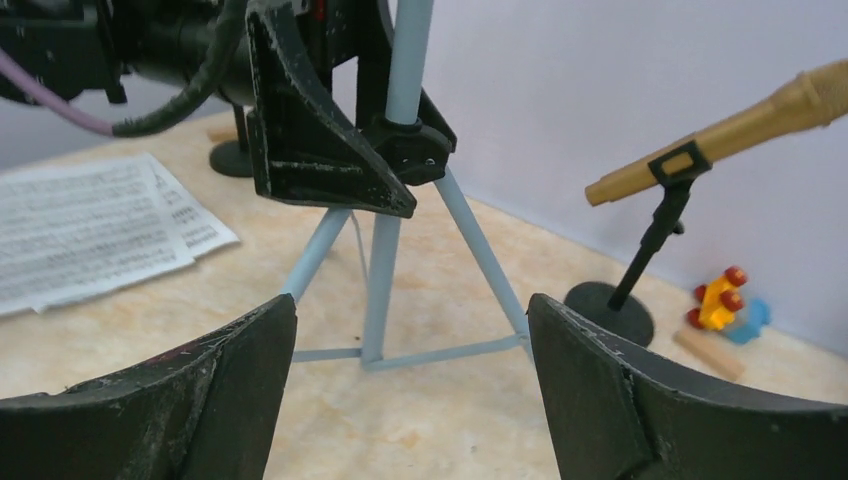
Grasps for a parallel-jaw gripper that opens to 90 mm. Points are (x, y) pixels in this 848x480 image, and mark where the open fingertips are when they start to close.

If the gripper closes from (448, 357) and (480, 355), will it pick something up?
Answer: No

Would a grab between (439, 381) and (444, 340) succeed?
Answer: Yes

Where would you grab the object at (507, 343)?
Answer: [[464, 343], [464, 370]]

